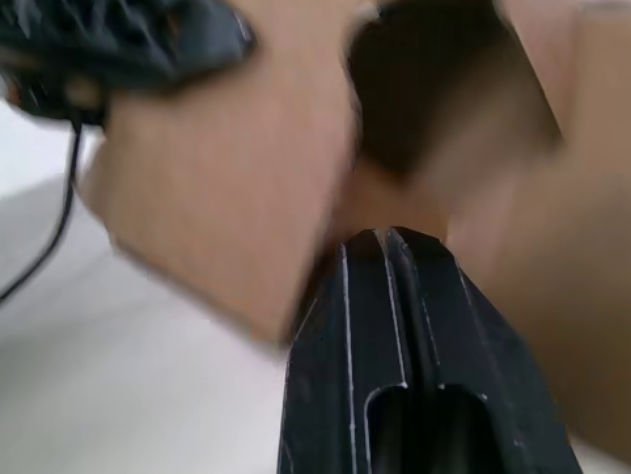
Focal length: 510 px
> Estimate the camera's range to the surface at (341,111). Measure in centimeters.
roughly 9.2 cm
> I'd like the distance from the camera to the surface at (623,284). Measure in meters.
roughly 0.088 m
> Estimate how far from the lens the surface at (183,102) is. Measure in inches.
roughly 4.4 in
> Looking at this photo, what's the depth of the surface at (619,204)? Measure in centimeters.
roughly 9.2 cm
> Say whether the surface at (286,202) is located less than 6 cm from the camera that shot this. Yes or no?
no
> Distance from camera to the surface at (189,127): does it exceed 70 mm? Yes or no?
yes
